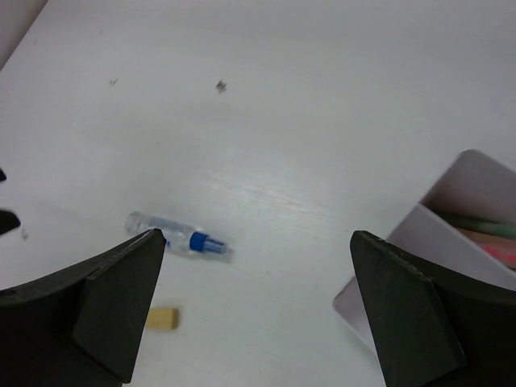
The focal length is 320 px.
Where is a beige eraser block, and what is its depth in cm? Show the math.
Location: (160, 318)
Edge pixels: (162, 308), (162, 329)
Size in the image = 329 − 308 = 21 px
Real size ≈ 2.2 cm
Depth = focal length × real size ÷ size in the image = 320 × 2.2 ÷ 21 = 33.5 cm
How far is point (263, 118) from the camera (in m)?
0.427
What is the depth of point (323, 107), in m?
0.410
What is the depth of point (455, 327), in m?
0.069
